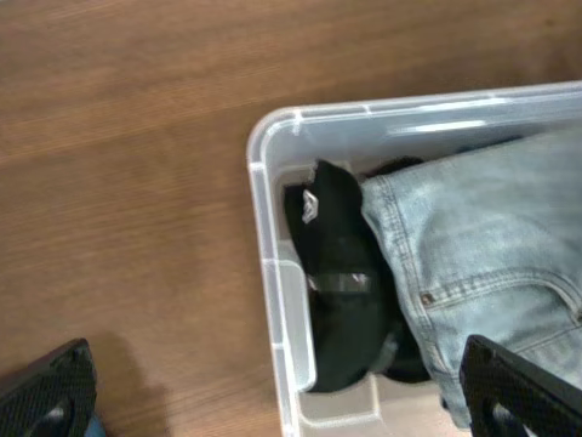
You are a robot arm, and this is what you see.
Operator: Can you measure the spot at (x=423, y=222) to the spot at (x=520, y=47)? (in centimetres) Number only.
Robot: 26.0
Operator: Give the depth of the spot at (x=469, y=225) relative to the camera. (in centimetres) Number only.
Robot: 27.1
Operator: how far is it the spot at (x=420, y=121) to the spot at (x=66, y=254)
(in centimetres) Number only.
Robot: 32.4
Operator: Which of the spot at (x=74, y=125) and the spot at (x=423, y=222) is at the greater distance from the camera?
Robot: spot at (x=74, y=125)
